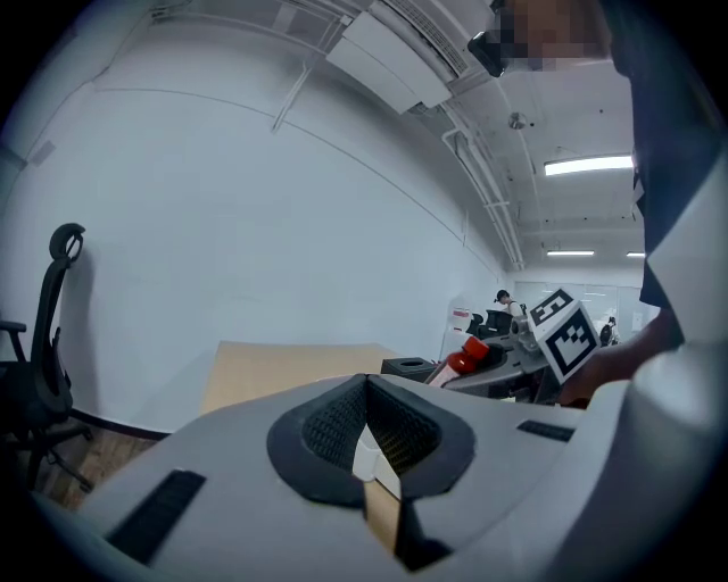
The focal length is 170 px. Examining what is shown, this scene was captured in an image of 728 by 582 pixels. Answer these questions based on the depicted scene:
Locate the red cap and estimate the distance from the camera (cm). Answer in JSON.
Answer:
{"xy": [466, 355], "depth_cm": 19.3}

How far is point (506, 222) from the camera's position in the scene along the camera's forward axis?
2.219m

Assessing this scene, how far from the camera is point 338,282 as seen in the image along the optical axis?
1114 mm

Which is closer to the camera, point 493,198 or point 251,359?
point 251,359

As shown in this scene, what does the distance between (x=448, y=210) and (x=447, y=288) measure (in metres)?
1.001

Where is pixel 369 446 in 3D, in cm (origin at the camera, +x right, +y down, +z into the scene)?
(0.7, 24.6, 21.4)

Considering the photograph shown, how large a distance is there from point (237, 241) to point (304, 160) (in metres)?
0.657

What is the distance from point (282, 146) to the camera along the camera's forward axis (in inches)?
32.21

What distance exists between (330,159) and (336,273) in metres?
0.805

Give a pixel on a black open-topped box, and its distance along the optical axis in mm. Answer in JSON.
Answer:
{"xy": [408, 367], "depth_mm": 575}

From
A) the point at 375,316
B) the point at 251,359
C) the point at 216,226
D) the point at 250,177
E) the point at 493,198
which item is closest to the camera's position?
the point at 251,359

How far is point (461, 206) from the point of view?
86.88 inches

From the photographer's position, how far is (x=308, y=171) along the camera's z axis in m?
0.937

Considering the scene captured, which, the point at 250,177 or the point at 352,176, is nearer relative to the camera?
the point at 250,177

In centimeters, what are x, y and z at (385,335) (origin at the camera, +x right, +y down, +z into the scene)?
(16.8, 38.6, 139.2)

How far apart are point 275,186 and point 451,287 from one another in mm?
2075

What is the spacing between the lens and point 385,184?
4.319ft

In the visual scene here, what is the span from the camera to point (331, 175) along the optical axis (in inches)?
40.65

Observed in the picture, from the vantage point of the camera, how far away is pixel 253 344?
2.407 feet
